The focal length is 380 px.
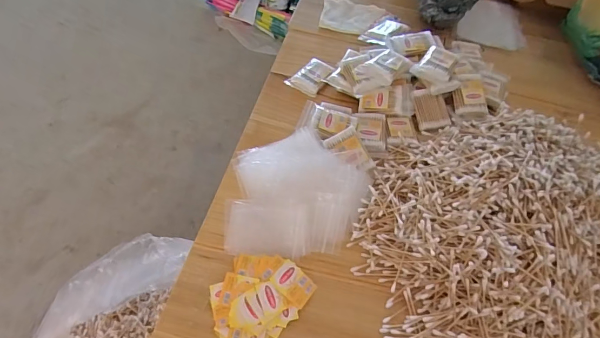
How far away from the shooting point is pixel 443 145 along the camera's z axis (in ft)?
1.785

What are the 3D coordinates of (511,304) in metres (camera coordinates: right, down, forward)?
(0.245, 0.157, 0.439)

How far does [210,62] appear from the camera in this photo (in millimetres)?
1448

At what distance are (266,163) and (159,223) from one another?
63.4cm

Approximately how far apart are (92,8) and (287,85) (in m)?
1.333

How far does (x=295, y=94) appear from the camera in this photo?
0.658 metres

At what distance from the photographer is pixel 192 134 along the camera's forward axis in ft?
4.003

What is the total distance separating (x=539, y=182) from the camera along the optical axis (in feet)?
1.612

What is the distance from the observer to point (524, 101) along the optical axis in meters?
0.685

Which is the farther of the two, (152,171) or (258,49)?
(258,49)

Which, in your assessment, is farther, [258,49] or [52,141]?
[258,49]

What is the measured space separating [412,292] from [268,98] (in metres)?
0.380

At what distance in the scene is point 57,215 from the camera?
1.039m

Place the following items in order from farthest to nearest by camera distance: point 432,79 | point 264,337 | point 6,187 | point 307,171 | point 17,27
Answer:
point 17,27 > point 6,187 > point 432,79 > point 307,171 > point 264,337

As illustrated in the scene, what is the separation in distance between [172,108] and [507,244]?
113.3cm

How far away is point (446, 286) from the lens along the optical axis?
460mm

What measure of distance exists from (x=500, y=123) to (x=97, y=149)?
1111 mm

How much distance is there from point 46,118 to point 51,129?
0.058 metres

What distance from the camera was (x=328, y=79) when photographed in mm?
658

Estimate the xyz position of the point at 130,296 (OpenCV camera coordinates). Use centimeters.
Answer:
(-35.7, 26.7, 79.9)

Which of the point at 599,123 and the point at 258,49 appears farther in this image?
the point at 258,49

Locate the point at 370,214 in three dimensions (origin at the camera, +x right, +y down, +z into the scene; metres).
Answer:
(0.097, 0.062, 0.521)

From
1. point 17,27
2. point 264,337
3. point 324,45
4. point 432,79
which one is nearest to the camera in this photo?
point 264,337
